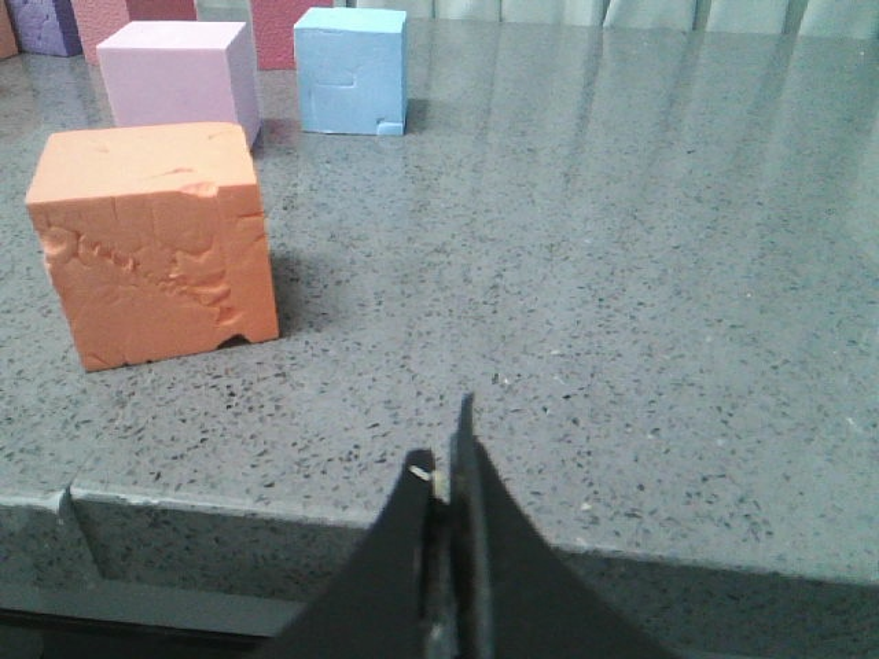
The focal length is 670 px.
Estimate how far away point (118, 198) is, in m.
0.20
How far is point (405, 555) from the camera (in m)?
0.08
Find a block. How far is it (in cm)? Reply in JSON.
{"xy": [147, 212], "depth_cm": 19.9}
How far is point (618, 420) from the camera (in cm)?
20.8
